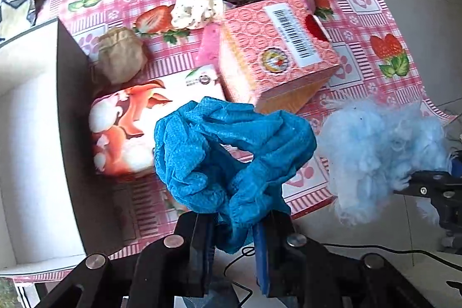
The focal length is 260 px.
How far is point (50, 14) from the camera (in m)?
0.344
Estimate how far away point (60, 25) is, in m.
0.245
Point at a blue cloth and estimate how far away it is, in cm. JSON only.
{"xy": [198, 171], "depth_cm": 9.6}
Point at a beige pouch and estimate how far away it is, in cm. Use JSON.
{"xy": [122, 57], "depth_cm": 30.0}
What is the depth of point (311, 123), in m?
0.332
